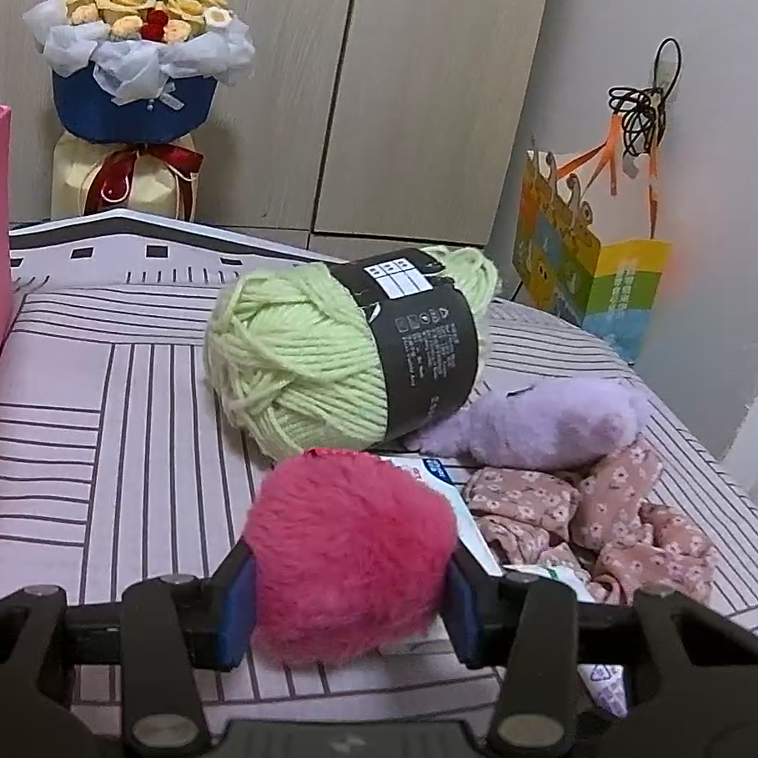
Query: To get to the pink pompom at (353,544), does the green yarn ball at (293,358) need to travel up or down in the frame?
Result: Down
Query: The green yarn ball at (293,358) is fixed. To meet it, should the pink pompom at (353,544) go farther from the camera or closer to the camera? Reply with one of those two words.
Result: Farther
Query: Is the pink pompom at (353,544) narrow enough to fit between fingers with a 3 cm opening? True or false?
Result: False
